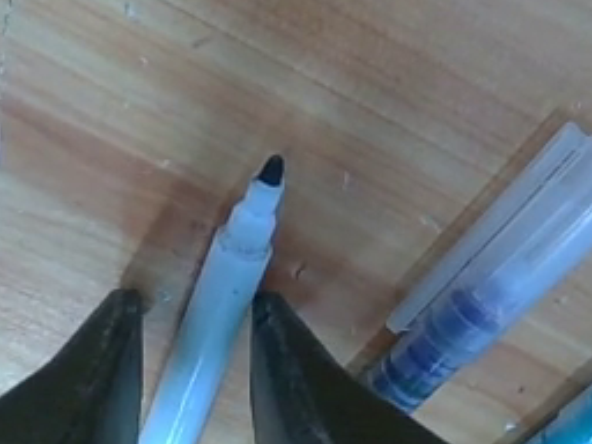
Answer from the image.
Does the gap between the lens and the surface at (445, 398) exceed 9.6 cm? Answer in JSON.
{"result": true}

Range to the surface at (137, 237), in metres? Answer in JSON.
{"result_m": 0.142}

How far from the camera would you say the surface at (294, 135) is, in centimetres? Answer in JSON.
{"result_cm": 13.2}

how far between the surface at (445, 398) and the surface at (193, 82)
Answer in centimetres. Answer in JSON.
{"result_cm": 7.7}

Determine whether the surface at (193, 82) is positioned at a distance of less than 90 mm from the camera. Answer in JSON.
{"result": false}

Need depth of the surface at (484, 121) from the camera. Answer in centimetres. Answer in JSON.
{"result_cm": 13.1}

